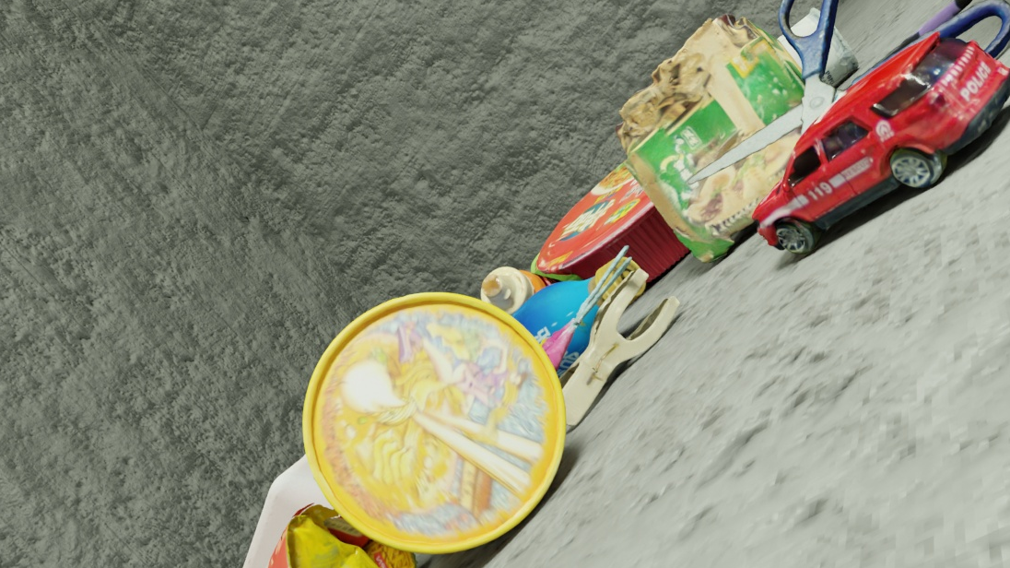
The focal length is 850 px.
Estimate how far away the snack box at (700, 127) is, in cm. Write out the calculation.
Edge pixels: (789, 54), (653, 204)
Real span ~ 13.1 cm
Span in pixels = sqrt((789 - 653)**2 + (204 - 54)**2) = 202 px
Distance from the camera = focal length * real span / span in pixels = 850 * 13.1 / 202 = 55.1 cm
